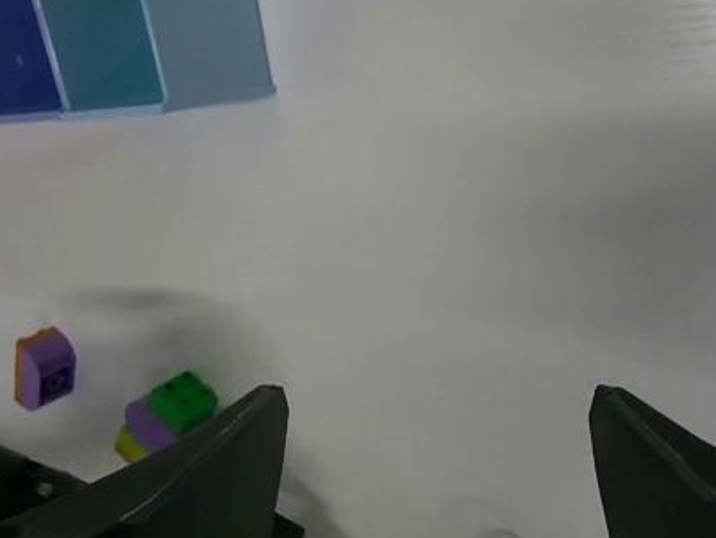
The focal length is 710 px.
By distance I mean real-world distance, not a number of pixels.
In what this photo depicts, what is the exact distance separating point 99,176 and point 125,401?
0.585ft

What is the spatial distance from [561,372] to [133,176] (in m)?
0.30

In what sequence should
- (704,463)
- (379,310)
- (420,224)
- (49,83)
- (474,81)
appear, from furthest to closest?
(49,83)
(379,310)
(420,224)
(474,81)
(704,463)

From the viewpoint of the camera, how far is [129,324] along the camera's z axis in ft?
1.72

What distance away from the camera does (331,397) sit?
0.43 m

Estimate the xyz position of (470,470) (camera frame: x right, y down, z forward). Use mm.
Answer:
(63, 113, 383)

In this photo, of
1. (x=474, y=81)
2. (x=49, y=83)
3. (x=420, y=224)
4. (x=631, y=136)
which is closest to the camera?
(x=631, y=136)

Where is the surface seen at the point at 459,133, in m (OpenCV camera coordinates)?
(0.047, -0.063, 0.324)

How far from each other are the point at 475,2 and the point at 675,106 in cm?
9.6

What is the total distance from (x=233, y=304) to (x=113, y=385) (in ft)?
0.55

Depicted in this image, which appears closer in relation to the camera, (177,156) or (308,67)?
(308,67)

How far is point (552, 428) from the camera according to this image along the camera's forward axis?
1.127 feet

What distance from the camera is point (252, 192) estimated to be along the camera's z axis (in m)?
0.41

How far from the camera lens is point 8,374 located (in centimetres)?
65.6

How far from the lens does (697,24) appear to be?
0.828 feet

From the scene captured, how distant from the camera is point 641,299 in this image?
0.972 feet

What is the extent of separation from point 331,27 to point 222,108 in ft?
0.29

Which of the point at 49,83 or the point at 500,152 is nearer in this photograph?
the point at 500,152

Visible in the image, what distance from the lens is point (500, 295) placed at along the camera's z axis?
0.34 metres

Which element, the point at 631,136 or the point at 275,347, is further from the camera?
the point at 275,347

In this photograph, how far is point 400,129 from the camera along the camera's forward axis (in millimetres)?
342

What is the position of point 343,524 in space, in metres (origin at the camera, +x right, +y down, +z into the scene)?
(-0.009, 0.168, 0.461)

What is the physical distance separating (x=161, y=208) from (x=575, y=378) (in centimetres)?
27.9
